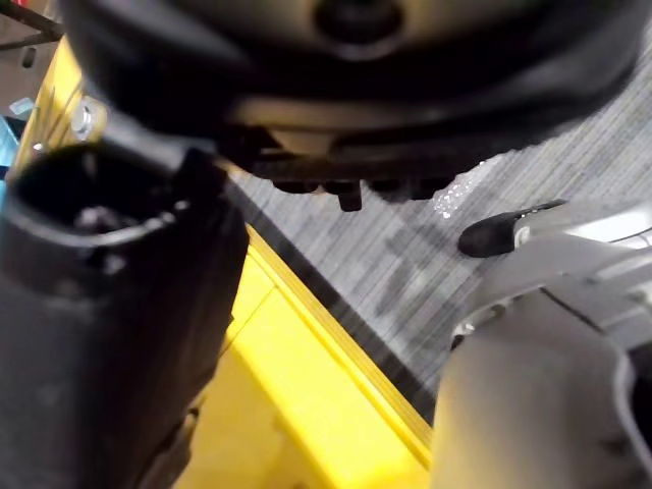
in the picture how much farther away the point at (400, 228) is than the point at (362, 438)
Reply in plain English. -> 0.182 metres.
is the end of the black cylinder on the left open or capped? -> Its end looks open, with a visible hollow inside.
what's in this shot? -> A close wrist-camera view with dark, blurry gripper hardware in front, a bright yellow surface below, and a streaky grey floor with pale grey mechanical-looking parts on the right.
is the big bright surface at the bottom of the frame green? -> No, it's yellow.
